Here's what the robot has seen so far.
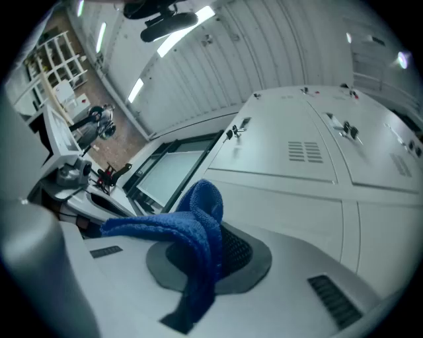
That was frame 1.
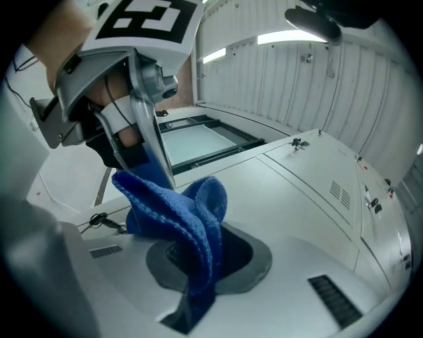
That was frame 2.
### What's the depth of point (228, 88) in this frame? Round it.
about 252 cm

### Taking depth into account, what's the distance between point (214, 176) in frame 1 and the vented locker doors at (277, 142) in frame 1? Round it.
about 17 cm

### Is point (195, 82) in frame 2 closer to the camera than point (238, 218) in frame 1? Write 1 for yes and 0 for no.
0

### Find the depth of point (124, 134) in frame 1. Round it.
about 301 cm

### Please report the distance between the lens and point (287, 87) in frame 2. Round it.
about 133 cm

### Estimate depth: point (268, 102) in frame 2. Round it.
about 182 cm

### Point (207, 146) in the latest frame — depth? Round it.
about 194 cm

